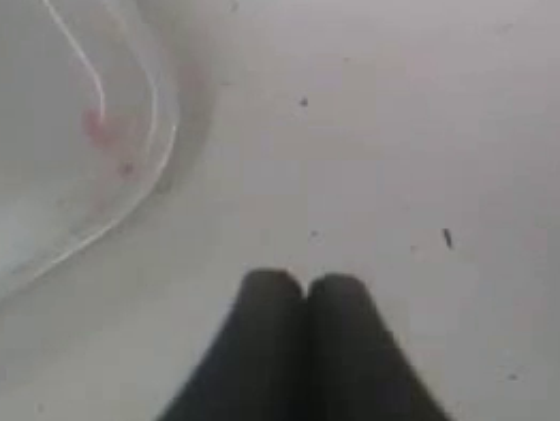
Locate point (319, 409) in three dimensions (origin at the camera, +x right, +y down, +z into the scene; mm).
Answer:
(4, 17, 97)

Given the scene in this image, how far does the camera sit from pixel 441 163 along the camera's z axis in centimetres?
25.0

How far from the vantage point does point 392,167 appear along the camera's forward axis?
0.818ft

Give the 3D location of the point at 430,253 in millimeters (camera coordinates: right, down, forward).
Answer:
(36, 10, 252)

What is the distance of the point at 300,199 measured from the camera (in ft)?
0.817

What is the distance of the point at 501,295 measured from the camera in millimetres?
254

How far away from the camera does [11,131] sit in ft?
0.798

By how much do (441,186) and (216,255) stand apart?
5.5 cm

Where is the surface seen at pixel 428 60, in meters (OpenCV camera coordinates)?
(0.035, -0.035, 0.247)

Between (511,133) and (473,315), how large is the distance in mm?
44

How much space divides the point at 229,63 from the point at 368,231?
0.169 ft

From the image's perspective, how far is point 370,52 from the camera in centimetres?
24.6

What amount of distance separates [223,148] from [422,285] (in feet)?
0.188

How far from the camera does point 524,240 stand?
0.253 m

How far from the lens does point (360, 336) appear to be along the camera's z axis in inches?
4.05

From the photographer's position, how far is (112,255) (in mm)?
248

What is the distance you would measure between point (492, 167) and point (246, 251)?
6.2 centimetres
